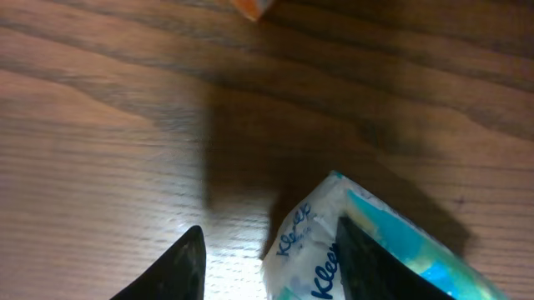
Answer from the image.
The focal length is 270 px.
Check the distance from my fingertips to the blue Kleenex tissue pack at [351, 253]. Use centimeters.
3.0 centimeters away.
